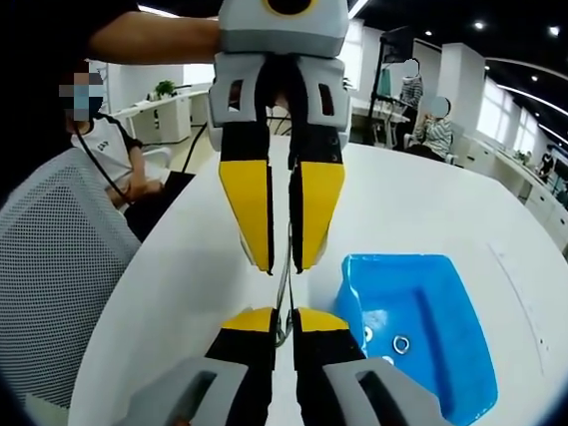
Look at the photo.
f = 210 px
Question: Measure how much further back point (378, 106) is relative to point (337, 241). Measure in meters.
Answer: 1.519 metres

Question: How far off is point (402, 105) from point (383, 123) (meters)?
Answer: 0.383 metres

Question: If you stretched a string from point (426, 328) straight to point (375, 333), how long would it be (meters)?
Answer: 0.060 metres

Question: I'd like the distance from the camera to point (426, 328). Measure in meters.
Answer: 0.153 metres

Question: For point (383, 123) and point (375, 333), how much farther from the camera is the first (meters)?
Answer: 1.772 metres

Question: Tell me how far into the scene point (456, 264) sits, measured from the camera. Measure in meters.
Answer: 0.224 metres

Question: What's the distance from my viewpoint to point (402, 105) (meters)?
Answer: 1.550 metres

